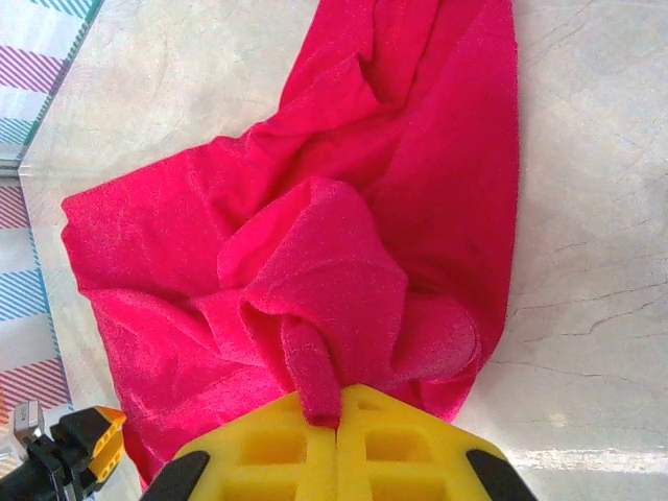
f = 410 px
Operator: The spot at (343,34) to the spot at (476,447), how far? Use cm. A rough figure will do.
Robot: 25 centimeters
Operator: distance from camera to the spot at (476,447)? Use cm. A rough figure will do.
Robot: 6 centimeters
Operator: what depth is the spot at (450,330) at
Use cm. A rough figure will do.
Robot: 18 centimeters
